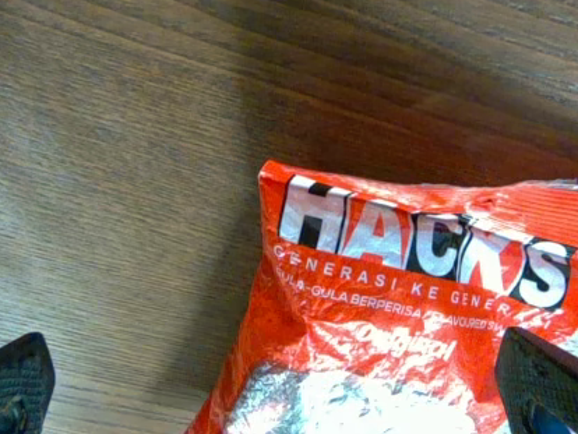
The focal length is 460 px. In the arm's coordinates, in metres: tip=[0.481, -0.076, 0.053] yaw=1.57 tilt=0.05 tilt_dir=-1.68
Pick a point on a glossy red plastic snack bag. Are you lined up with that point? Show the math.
Glossy red plastic snack bag: pixel (408, 268)
Going straight down, the gripper lands at: (279, 270)
Gap right in the picture ≈ 0.035 m
Gap up in the picture ≈ 0.000 m
Picture right, in the arm's axes = (cos(yaw), sin(yaw)) = (cos(1.57), sin(1.57)) = (0.001, 1.000)
Picture up, in the arm's axes = (-sin(yaw), cos(yaw)) = (-1.000, 0.001)
Move = gap right · picture right + gap up · picture up = 0.035 · (0.001, 1.000) + 0.000 · (-1.000, 0.001) = (0.000, 0.035) m
Target = tip + move = (0.481, -0.076) + (0.000, 0.035) = (0.481, -0.041) m
Distance to move = √(0.000² + 0.035²) = 0.035 m
Lined up (within 0.02 m)? 0.035 ≥ 0.02, so no
